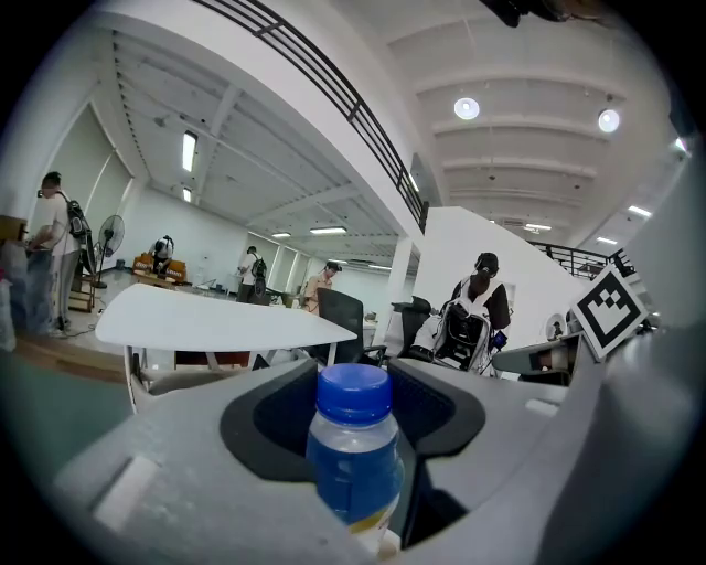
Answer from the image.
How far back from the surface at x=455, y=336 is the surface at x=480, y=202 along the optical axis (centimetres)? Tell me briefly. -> About 492 centimeters.
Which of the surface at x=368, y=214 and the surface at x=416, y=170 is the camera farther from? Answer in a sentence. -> The farther one is the surface at x=416, y=170.
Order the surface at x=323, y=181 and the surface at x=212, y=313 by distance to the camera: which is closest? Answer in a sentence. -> I'd say the surface at x=212, y=313.
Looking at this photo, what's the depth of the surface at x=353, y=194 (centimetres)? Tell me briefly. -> Roughly 237 centimeters from the viewpoint.
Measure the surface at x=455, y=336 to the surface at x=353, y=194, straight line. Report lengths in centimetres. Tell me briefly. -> roughly 228 centimeters
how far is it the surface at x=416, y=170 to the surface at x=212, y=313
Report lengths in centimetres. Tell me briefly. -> 586 centimeters or so.
